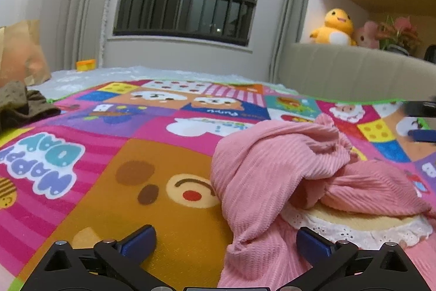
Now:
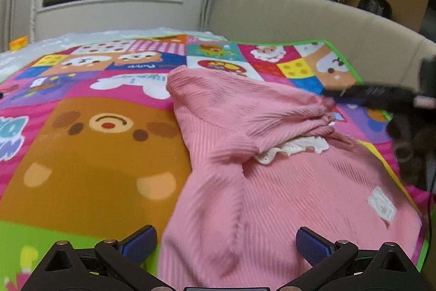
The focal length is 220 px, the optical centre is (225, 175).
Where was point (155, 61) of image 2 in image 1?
[235, 109]
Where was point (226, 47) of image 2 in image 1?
[304, 102]
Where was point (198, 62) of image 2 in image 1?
[281, 116]
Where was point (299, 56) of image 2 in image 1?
[378, 117]
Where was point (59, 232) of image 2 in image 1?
out of view
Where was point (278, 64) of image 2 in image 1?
[358, 125]
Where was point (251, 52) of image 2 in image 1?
[331, 110]
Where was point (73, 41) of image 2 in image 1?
[143, 74]
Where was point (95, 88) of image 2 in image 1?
[173, 129]
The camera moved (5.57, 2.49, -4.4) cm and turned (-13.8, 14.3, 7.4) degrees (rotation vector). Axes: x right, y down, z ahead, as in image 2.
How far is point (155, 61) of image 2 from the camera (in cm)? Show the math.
Same point in image 1: (235, 109)
Lens distortion: too large to triangulate
Depth by eye ≈ 46.3 cm
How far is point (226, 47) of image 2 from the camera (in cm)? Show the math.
Same point in image 1: (304, 102)
Lens distortion: too large to triangulate
Depth by eye ≈ 71.0 cm
